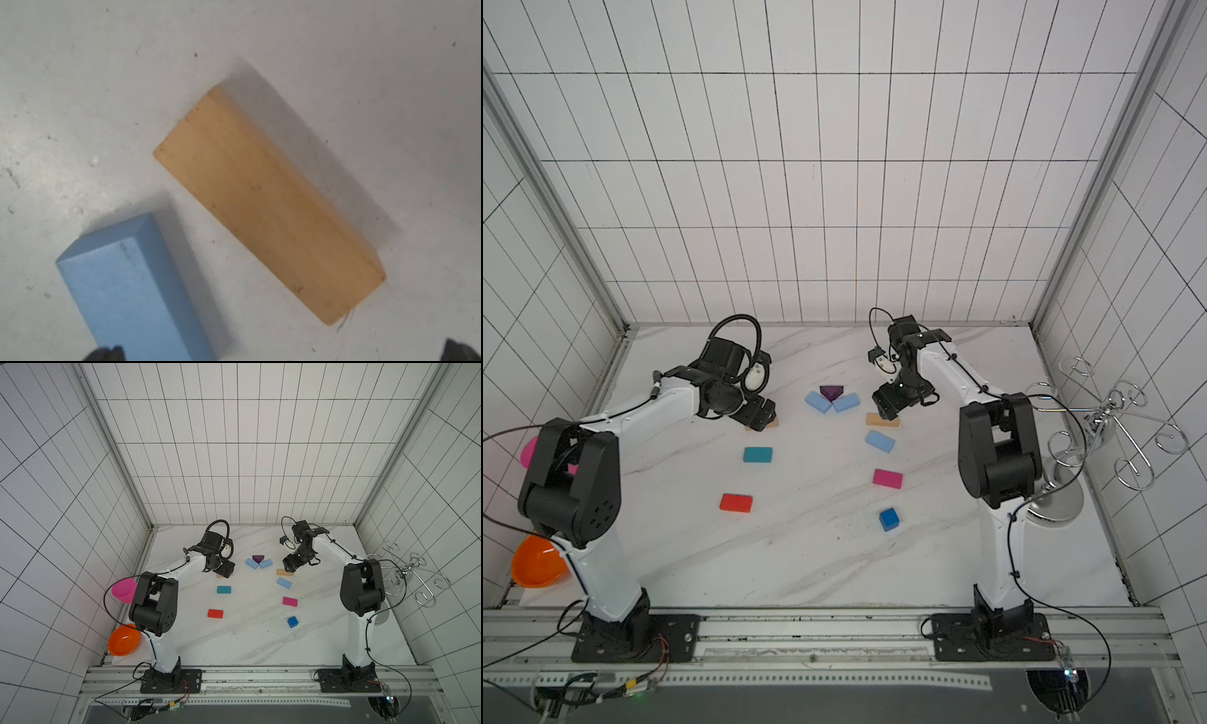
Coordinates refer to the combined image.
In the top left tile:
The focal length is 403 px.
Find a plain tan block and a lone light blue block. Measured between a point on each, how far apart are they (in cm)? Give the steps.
Plain tan block: at (267, 203), depth ≈ 11.5 cm
Lone light blue block: at (143, 317), depth ≈ 12.6 cm
Offset across the image ≈ 5.2 cm
Depth offset = 12.6 − 11.5 = 1.1 cm
Total distance = √(offset across the image² + depth offset²) = √(5.2² + 1.1²) = 5.3 cm
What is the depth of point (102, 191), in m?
0.132
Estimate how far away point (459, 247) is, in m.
0.135
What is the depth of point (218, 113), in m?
0.109
